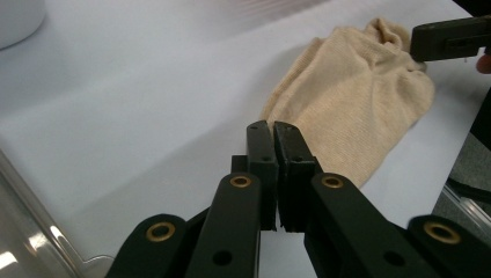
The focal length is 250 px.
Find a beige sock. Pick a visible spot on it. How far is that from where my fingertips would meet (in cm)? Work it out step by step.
Where the fingertips would meet: at (266, 155), depth ≈ 11.4 cm
Beige sock: at (353, 93), depth ≈ 16.1 cm
Forward = object depth - fingertip depth = 16.1 - 11.4 = 4.7 cm
Right of the fingertips ≈ 6.0 cm
Down from the fingertips ≈ -3.7 cm
Distance = √(forward² + right² + down²) = √(4.7² + 6.0² + (-3.7)²) = 8.5 cm
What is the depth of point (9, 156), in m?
0.095
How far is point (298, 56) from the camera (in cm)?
17.6
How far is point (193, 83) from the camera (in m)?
0.137
